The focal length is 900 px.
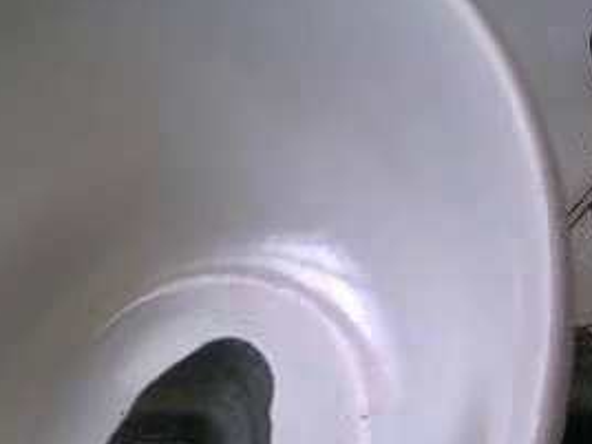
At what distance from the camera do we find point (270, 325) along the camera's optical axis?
0.143m

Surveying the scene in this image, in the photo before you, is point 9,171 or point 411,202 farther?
point 9,171

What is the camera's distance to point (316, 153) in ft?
0.426

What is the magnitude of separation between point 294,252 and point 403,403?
0.033 metres

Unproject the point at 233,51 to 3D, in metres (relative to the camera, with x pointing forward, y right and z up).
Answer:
(0.131, -0.009, 0.024)

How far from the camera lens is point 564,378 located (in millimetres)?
69

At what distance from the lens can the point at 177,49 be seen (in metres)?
0.135

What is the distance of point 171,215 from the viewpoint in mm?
150

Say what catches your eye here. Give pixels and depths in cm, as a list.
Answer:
- white bowl (104, 334): 15.4 cm

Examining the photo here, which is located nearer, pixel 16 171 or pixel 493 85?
pixel 493 85

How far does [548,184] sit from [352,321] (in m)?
0.063

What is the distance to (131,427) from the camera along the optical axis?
7.5cm

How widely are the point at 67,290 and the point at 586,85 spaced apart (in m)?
0.091

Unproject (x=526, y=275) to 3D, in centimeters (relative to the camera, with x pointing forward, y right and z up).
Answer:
(7.3, 1.9, -0.4)

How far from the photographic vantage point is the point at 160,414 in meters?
0.077

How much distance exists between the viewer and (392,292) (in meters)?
0.125

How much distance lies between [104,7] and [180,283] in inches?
1.82

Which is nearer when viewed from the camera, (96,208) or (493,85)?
(493,85)
